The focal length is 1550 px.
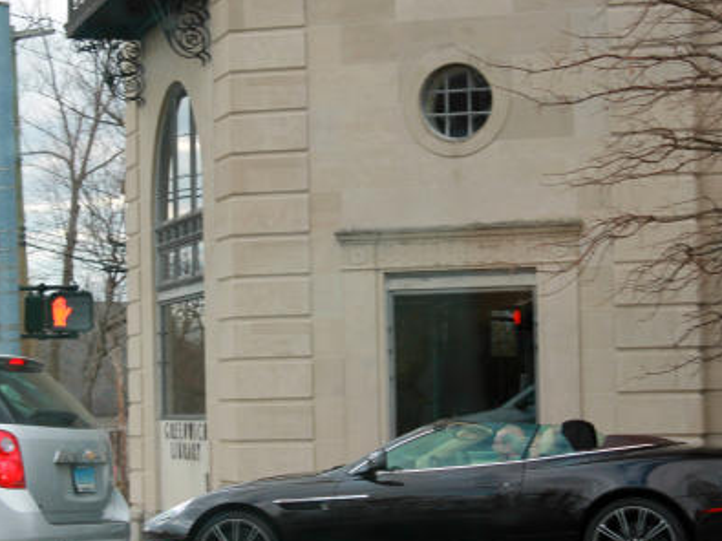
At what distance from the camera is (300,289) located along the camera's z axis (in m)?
17.9

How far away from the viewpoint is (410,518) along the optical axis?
434 inches

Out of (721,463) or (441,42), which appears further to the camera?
(441,42)

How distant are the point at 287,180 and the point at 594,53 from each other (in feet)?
12.4

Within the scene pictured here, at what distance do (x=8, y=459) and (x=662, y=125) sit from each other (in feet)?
32.9

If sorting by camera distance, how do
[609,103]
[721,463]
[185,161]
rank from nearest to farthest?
[721,463] < [609,103] < [185,161]

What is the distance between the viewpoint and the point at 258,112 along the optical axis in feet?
59.2

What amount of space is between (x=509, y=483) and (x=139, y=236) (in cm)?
1222

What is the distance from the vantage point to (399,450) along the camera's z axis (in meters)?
11.4

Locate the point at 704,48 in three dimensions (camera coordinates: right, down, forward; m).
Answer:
(3.24, -2.09, 14.59)

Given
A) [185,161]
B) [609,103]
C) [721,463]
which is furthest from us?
[185,161]

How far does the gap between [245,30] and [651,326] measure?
19.0 feet

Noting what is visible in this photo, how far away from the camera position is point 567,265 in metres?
16.9

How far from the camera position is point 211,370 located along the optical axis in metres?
19.0

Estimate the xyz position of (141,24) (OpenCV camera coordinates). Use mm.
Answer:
(-2986, -3346, 21064)

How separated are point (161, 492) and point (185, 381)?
1.73 meters

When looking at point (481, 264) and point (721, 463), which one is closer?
point (721, 463)

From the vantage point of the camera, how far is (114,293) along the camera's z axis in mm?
44116

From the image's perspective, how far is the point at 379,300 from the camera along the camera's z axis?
1772 centimetres

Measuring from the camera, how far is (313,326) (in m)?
17.9

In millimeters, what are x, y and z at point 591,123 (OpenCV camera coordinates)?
(2574, -1644, 17285)

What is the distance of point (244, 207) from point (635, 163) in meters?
4.64

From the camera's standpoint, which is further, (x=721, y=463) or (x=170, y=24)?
(x=170, y=24)
